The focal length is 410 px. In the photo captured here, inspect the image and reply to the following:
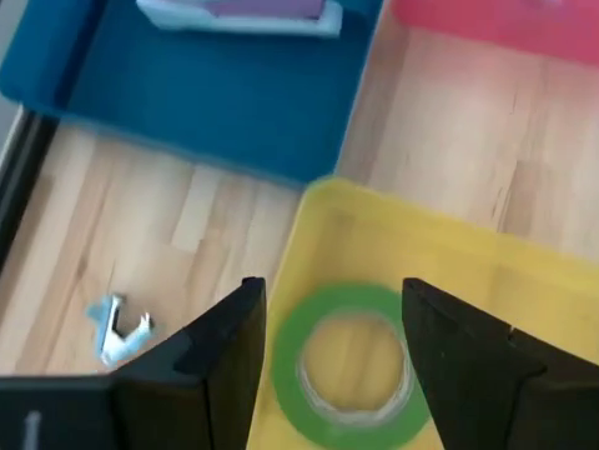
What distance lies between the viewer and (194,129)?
1.130ft

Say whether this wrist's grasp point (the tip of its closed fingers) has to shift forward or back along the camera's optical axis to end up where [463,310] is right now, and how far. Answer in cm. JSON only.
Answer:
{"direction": "back", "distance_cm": 2.8}

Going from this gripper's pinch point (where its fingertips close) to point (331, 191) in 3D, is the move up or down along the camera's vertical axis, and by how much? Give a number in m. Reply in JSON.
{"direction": "up", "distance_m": 0.043}

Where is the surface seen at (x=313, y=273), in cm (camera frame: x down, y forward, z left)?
(3.8, 32.0, -1.1)

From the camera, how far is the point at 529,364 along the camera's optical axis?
0.197ft

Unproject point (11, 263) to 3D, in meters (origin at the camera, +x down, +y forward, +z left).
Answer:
(0.032, 0.338, 0.243)

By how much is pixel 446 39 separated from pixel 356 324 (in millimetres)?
252

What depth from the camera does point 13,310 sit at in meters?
0.332

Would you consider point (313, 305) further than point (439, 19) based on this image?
No

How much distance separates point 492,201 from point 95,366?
345 millimetres

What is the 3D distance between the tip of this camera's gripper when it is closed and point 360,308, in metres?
0.190

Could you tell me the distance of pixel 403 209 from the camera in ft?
1.059

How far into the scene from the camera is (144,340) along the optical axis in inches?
11.89

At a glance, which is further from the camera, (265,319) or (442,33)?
(442,33)

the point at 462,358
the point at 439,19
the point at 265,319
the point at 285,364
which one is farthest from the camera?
the point at 439,19

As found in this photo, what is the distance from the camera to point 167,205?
1.110ft

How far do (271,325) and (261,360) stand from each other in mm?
219

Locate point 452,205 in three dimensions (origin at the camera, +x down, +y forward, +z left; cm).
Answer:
(-1.5, 32.4, -12.3)

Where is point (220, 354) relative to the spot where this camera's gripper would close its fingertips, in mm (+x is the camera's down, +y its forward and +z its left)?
(1, -43, 23)

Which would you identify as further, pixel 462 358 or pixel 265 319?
pixel 265 319

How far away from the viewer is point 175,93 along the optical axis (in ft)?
1.149

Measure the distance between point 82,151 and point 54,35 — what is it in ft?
0.306

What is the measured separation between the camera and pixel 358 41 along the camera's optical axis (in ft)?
1.139

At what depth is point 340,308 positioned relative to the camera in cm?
29.2

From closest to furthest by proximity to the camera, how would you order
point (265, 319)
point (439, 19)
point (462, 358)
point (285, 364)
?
1. point (462, 358)
2. point (265, 319)
3. point (285, 364)
4. point (439, 19)

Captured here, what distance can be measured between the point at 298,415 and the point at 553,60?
0.350 meters

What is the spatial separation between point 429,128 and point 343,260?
131 millimetres
